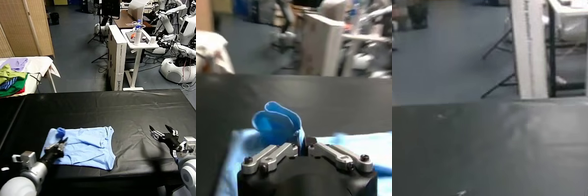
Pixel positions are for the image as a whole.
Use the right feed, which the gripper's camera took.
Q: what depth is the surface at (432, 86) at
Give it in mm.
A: Approx. 2868 millimetres
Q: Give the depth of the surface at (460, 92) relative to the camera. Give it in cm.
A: Approx. 269.3 centimetres
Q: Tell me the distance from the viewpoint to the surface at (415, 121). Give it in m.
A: Approx. 0.562 metres
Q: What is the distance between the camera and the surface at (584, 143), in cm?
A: Approx. 45.0 centimetres
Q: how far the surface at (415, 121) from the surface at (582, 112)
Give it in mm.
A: Approx. 281 millimetres
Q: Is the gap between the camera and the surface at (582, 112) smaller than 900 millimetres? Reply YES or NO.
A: YES
